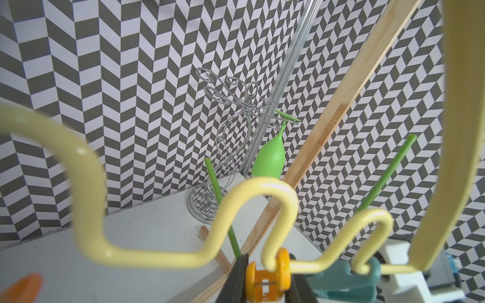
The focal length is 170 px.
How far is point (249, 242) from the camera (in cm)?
34.2
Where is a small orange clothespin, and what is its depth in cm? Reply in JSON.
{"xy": [276, 280], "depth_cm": 7.6}
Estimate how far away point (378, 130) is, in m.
0.49
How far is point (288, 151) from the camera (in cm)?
64.4
